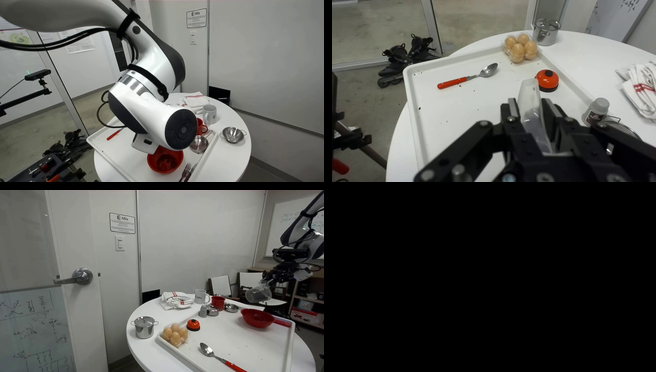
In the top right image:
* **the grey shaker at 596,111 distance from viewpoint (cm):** 41.1
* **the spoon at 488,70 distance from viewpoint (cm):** 56.6
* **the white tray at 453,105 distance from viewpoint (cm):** 49.9
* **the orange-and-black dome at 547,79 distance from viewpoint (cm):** 50.6
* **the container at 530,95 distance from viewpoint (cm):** 18.9
